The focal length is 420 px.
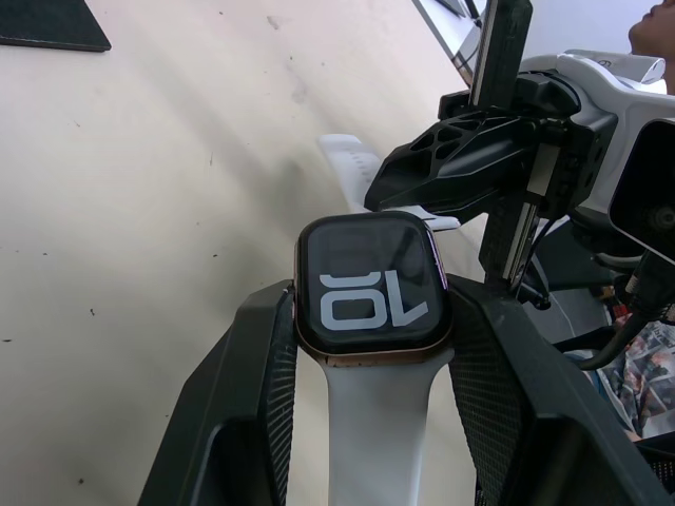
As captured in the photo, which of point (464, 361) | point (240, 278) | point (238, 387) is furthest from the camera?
point (240, 278)

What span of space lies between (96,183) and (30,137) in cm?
2.2

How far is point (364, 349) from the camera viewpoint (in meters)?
0.09

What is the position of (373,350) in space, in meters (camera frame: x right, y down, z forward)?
(0.008, 0.020, 0.085)

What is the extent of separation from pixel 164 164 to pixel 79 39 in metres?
0.05

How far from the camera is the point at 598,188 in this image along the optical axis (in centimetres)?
15.6

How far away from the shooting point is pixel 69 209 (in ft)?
0.41

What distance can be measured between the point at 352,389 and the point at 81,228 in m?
0.10

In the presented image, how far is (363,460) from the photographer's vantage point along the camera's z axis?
0.09 meters

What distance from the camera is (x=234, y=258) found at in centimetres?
16.4

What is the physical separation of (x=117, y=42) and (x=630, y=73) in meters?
0.21

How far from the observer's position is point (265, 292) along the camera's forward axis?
0.305 feet

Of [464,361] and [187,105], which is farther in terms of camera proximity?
[187,105]

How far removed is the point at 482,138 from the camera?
0.429 ft

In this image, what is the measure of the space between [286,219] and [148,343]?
0.09 meters

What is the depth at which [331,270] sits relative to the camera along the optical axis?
9.4cm

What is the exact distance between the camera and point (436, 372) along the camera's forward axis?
0.295 ft

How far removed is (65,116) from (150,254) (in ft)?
0.18

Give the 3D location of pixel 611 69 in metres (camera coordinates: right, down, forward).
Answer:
(0.116, -0.078, 0.172)

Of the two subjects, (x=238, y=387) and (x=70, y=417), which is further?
(x=70, y=417)

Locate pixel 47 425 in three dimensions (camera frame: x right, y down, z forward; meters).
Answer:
(-0.070, 0.042, 0.101)

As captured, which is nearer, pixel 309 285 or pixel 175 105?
pixel 309 285

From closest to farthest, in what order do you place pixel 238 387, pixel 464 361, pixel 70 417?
pixel 238 387, pixel 464 361, pixel 70 417
